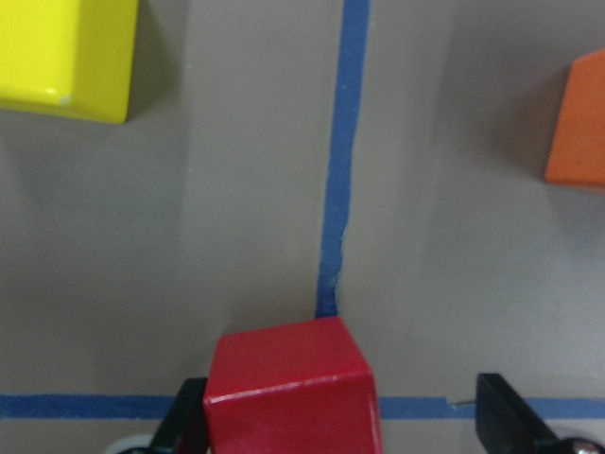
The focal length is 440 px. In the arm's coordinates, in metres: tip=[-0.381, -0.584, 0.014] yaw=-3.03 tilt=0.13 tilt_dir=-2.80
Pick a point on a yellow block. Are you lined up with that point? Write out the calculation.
Yellow block: at (66, 49)
Spot straight below the gripper: (339, 386)
Error right in the image ≈ -0.072 m
Error up in the image ≈ 0.107 m
Image right, in the arm's axes = (cos(yaw), sin(yaw)) = (cos(-3.03), sin(-3.03)) = (-0.994, -0.111)
Image up, in the arm's axes = (-sin(yaw), cos(yaw)) = (0.111, -0.994)
Move = error right × image right + error up × image up = -0.072 × (-0.994, -0.111) + 0.107 × (0.111, -0.994) = (0.083, -0.098) m
Target = tip + move = (-0.381, -0.584) + (0.083, -0.098) = (-0.298, -0.682) m
Distance to move = √(0.083² + (-0.098)²) = 0.128 m
Lined up (within 0.02 m)? 0.128 ≥ 0.02, so no
